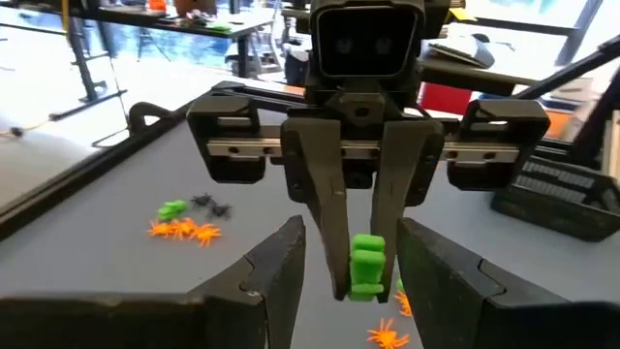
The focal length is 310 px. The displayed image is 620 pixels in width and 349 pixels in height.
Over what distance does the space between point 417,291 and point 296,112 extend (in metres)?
0.110

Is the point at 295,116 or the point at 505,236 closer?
the point at 295,116

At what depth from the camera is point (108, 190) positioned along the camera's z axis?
385 millimetres

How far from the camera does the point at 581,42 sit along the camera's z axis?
2.683 metres

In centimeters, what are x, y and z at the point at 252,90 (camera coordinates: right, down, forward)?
(-13.3, -19.2, 69.1)

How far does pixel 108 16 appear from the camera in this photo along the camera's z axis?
1726 mm

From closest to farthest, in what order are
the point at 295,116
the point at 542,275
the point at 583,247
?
the point at 295,116, the point at 542,275, the point at 583,247

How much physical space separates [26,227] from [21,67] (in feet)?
12.044

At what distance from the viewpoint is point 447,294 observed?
0.226 feet

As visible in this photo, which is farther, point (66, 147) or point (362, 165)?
point (66, 147)

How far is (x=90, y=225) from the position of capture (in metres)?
0.335

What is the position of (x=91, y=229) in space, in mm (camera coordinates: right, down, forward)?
(-235, 55, 330)

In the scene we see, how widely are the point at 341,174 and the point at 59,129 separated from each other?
259.3 centimetres

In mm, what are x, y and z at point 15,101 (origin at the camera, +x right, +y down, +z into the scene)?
(-2243, -575, 2343)

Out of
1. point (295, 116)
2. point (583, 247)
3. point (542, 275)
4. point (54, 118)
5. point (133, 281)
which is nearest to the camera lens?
point (295, 116)

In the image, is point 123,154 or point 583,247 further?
point 123,154

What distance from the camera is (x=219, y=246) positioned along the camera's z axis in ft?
1.075

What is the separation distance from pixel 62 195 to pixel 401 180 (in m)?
0.403

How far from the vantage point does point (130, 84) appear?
274.4 centimetres

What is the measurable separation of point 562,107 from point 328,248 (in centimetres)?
329.9

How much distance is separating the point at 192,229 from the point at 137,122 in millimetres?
301

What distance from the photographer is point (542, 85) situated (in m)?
0.521

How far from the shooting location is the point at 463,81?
0.887m
